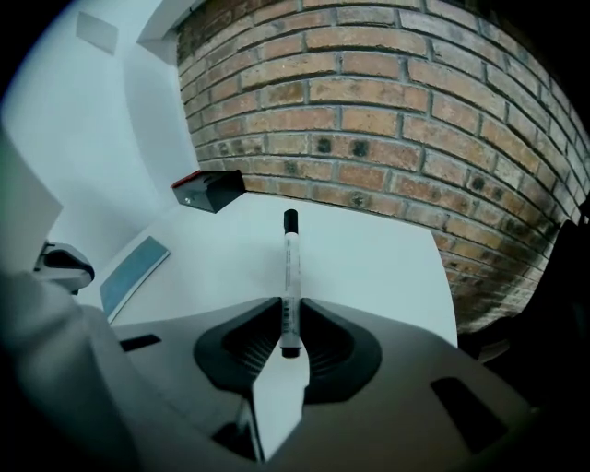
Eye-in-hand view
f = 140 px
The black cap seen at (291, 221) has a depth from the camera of 0.150 m.
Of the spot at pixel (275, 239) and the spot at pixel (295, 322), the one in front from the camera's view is the spot at pixel (295, 322).
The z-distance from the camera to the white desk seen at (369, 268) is 0.210 m.
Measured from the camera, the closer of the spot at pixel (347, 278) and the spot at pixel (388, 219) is the spot at pixel (347, 278).
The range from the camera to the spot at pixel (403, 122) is 0.180 m.
